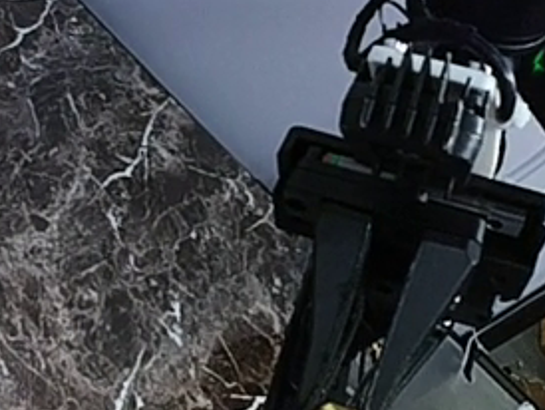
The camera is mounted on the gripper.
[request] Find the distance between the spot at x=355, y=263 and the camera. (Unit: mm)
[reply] 222 millimeters
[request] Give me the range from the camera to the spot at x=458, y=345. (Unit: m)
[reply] 0.911 meters
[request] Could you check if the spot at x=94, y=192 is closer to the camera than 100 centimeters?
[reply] yes
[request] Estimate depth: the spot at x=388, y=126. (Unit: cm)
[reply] 17.0 centimeters
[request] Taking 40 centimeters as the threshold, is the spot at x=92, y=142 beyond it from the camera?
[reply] yes
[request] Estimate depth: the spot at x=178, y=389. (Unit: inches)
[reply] 20.3 inches
